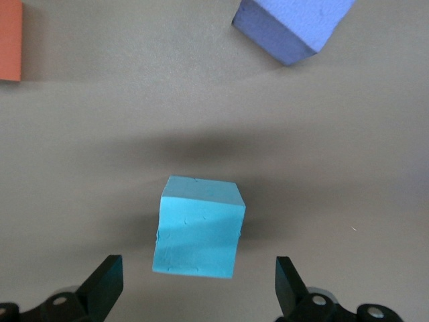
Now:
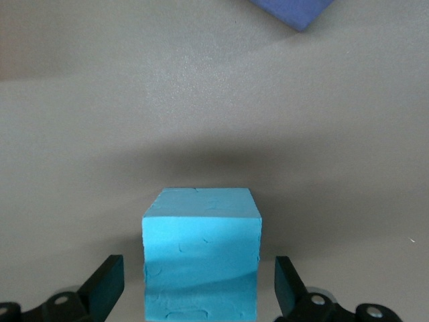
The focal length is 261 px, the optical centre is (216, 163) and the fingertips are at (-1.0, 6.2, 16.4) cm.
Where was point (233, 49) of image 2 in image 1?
[233, 73]
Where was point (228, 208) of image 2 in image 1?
[222, 196]
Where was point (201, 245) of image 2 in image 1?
[200, 221]
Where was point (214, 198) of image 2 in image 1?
[210, 187]
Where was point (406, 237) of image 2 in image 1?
[349, 226]
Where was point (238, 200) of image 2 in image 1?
[228, 191]
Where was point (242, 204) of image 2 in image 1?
[232, 194]
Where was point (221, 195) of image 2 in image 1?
[215, 186]
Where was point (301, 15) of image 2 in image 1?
[286, 56]
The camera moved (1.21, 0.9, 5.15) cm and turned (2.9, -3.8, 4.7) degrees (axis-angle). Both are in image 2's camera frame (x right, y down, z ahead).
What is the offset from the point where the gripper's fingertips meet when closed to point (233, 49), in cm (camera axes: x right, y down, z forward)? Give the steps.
Match in image 1: (233, 73)
Lens distortion: small
Without the rotation = (233, 73) rotated by (-2.9, 3.8, -4.7) degrees = (243, 85)
Disparity in y = 85 - 49 = 36 px
Pixels from centre = 85 - 163 = -78 px
Depth = (focal length × move down - pixels from centre × move ahead) / disparity = (261 × 0.9 - (-78) × 5.15) / 36 = (234.9 - (-401.7)) / 36 = 636.6 / 36 = 17.7 cm
Right of the camera = (x - centre x) × depth / focal length = (233 - 216) × 17.7 / 261 = 1.2 cm
Down from the camera = (y - centre y) × depth / focal length = (49 - 163) × 17.7 / 261 = -7.7 cm
Offset = (right, down, depth) - fingertips = (1.2, -7.7, 17.7) - (-1.0, 6.2, 16.4) = (2.2, -13.9, 1.3) cm
Between the fingers? no
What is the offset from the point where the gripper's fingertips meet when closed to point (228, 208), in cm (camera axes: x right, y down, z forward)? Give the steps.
Match in image 1: (222, 196)
Lens distortion: small, but the parallax is too slight for a reliable depth
Estimated depth ≈ 14.5 cm
Right of the camera = (x - centre x) × depth / focal length = (228 - 216) × 14.5 / 261 = 0.7 cm
Down from the camera = (y - centre y) × depth / focal length = (208 - 163) × 14.5 / 261 = 2.5 cm
Offset = (right, down, depth) - fingertips = (0.7, 2.5, 14.5) - (-1.0, 6.2, 16.4) = (1.7, -3.7, -1.9) cm
Between the fingers? no
